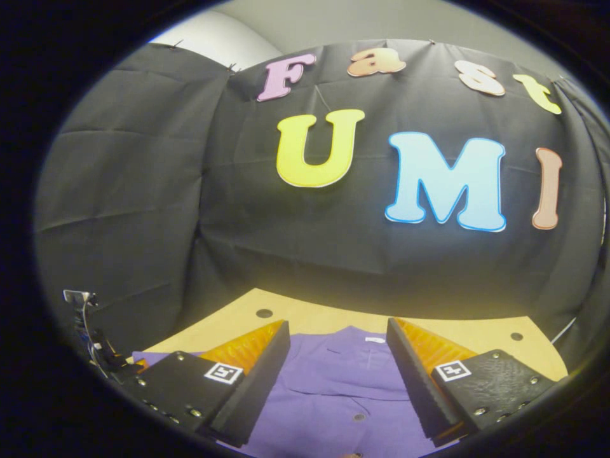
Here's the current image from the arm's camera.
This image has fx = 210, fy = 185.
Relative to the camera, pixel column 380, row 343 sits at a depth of 415 mm.
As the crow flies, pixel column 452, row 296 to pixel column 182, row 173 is 1232 mm.
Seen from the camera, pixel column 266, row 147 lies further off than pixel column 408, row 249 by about 208 mm.
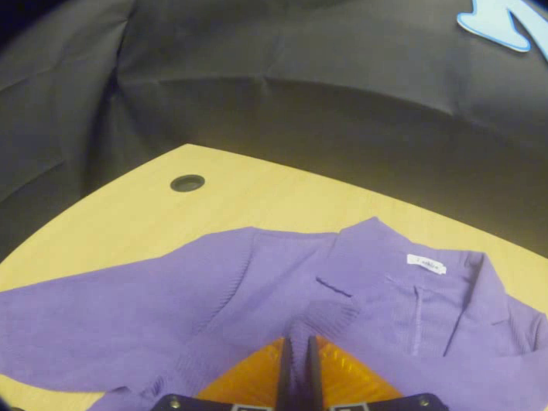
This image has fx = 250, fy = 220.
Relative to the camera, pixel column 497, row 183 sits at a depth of 258 mm.
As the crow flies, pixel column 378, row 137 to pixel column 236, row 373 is 353 mm.
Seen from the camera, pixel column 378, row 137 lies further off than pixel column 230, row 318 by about 150 mm.
